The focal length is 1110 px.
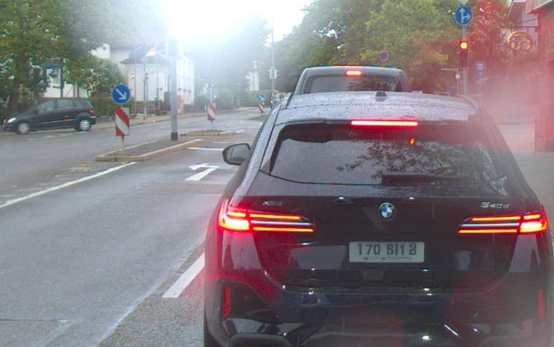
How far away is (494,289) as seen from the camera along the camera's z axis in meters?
5.27

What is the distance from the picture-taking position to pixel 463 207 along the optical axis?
534 cm

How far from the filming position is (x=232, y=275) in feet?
17.5

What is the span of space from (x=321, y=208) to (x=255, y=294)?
19.6 inches

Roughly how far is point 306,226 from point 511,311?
105 cm

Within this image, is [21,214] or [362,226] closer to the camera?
[362,226]

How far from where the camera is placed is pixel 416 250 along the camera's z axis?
5251 mm

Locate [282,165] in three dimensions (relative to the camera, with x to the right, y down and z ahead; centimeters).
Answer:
(3, -3, 536)

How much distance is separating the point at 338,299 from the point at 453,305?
0.55 m

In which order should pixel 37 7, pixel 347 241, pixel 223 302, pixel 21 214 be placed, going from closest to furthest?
pixel 347 241 → pixel 223 302 → pixel 21 214 → pixel 37 7

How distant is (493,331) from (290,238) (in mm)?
1044

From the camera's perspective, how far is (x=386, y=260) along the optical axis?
5259 mm

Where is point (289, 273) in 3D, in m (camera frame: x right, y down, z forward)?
(0.06, 0.45, 5.32)

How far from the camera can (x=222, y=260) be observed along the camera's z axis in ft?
17.7

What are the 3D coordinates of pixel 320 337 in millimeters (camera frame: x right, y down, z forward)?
(207, 722, 5220)

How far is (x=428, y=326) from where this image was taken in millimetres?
5294

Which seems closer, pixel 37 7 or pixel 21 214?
pixel 21 214

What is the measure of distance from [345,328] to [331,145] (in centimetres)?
83

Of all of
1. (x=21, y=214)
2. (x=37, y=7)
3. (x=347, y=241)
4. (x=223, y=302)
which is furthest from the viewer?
(x=37, y=7)

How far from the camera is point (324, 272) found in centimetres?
531

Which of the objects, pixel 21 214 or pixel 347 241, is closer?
pixel 347 241

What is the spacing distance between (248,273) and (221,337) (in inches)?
12.1

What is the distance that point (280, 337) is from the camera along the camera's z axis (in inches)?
210
